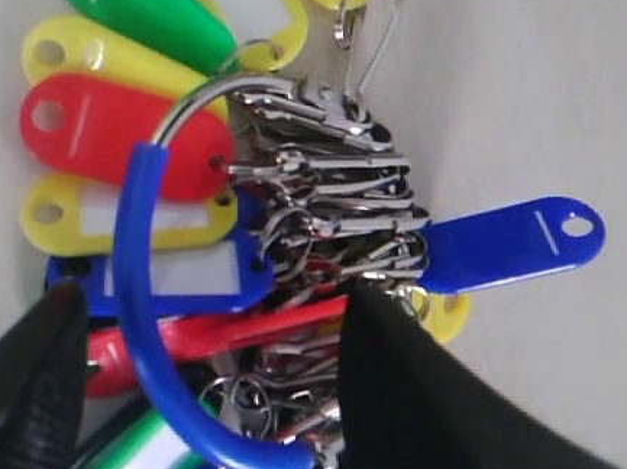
Q: Report fingertip-to-tags at 110,125 range. I need it in cm. Answer in JSON.
A: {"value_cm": 5.6}
